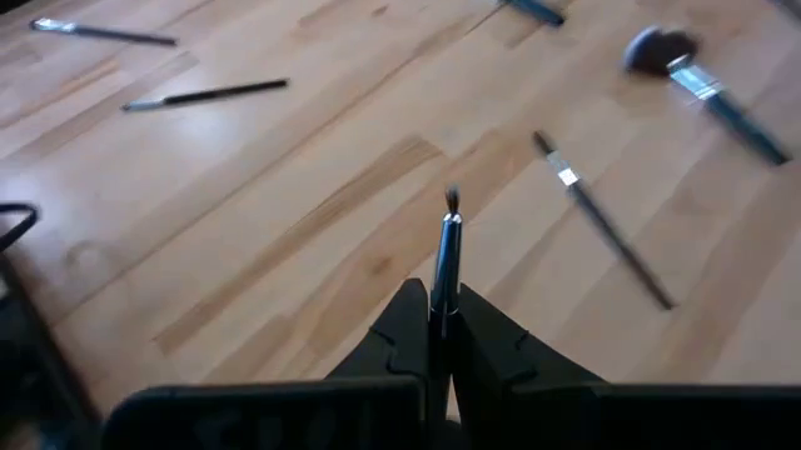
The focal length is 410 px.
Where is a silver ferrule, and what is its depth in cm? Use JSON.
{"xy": [688, 74], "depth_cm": 33.6}
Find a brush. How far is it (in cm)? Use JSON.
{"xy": [660, 51], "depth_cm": 33.8}
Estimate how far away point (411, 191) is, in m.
0.30
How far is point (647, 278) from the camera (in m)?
0.26
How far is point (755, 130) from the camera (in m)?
0.31
